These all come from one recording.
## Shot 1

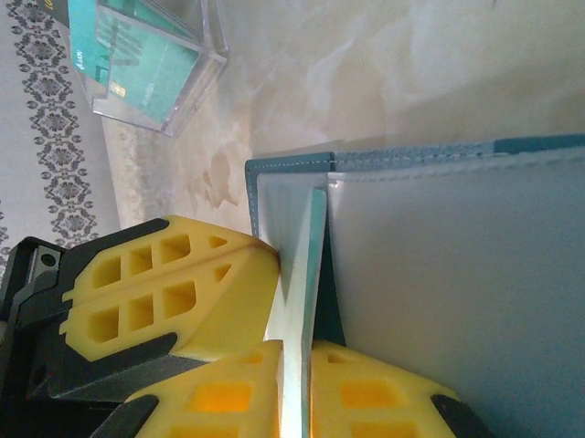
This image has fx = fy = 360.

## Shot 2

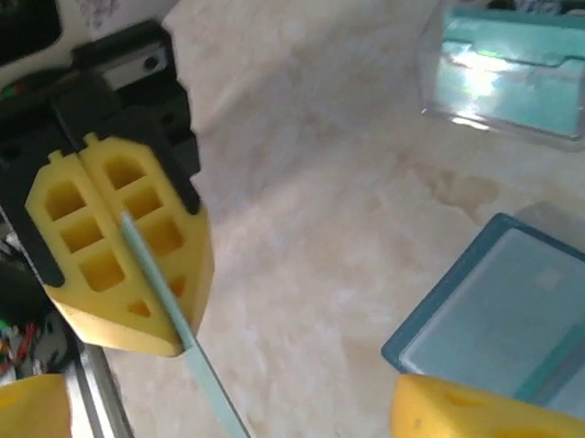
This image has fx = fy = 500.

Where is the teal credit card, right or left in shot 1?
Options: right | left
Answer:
left
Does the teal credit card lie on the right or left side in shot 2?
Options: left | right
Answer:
right
